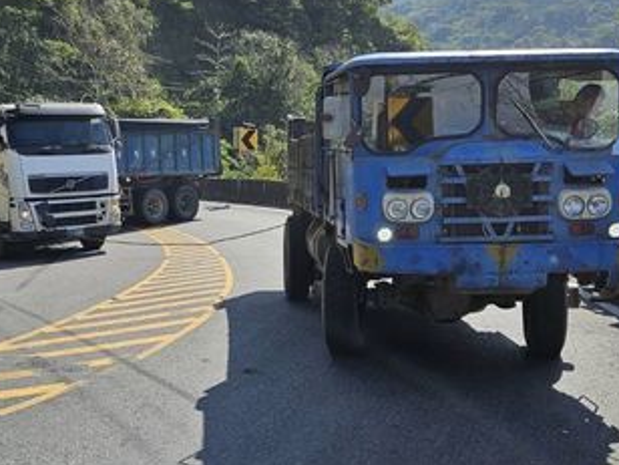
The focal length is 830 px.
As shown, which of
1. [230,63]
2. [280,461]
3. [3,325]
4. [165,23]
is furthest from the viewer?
[165,23]

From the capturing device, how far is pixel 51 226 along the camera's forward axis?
15129 mm

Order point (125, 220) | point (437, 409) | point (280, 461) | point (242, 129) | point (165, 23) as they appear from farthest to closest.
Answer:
point (165, 23), point (242, 129), point (125, 220), point (437, 409), point (280, 461)

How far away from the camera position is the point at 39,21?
2036 inches

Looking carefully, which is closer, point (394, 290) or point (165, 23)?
point (394, 290)

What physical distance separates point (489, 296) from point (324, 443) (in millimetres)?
2113

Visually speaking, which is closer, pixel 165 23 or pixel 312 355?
pixel 312 355

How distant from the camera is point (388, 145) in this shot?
20.6ft

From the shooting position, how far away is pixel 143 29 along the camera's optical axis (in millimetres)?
65604

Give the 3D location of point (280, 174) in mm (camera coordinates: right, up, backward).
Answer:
(-1324, 2601, -37162)

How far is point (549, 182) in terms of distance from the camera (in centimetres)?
618

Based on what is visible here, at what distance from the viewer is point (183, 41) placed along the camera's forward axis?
74391mm

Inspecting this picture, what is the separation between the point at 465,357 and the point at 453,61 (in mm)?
2517

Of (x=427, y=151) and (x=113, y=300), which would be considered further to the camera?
(x=113, y=300)

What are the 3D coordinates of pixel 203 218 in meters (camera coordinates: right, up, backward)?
(-3.41, 0.45, -26.64)

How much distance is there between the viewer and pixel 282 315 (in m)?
9.34

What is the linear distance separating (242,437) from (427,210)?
2.14m

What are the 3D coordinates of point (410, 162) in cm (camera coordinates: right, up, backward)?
(73, 51, -615)

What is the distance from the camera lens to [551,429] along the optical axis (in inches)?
212

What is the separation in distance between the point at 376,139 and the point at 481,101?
0.85 metres

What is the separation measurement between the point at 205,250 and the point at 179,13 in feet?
203

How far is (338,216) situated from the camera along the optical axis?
709cm

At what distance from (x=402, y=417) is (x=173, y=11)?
240 feet
